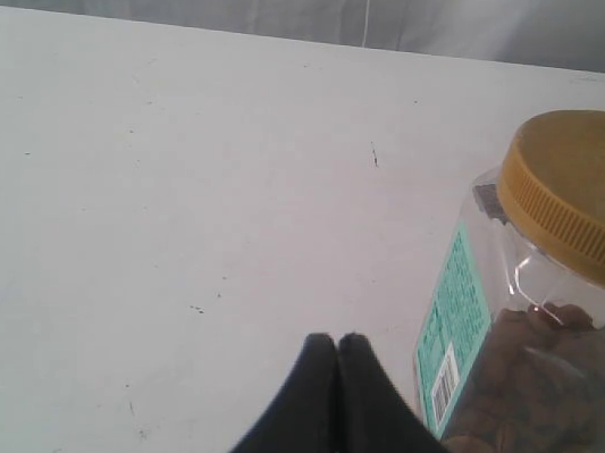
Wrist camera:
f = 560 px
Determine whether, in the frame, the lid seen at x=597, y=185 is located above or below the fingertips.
The lid seen at x=597, y=185 appears above the fingertips in the frame.
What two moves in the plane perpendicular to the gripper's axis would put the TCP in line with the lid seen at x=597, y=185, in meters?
The in-plane displacement from the gripper axis to the lid seen at x=597, y=185 amounts to 0.085 meters right and 0.020 meters up.
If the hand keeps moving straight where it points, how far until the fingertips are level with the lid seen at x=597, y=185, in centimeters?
Along the tool axis, the lid seen at x=597, y=185 sits beyond the tool tip by 7.4 centimeters.
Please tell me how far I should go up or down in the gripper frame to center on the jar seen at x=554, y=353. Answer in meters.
In gripper coordinates, the vertical correction needed to align with the jar seen at x=554, y=353 is 0.034 meters down.
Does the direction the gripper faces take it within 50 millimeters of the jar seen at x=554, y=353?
no
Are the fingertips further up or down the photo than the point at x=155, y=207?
In the photo, the fingertips appear further down.
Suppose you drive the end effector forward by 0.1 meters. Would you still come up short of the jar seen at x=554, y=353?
no
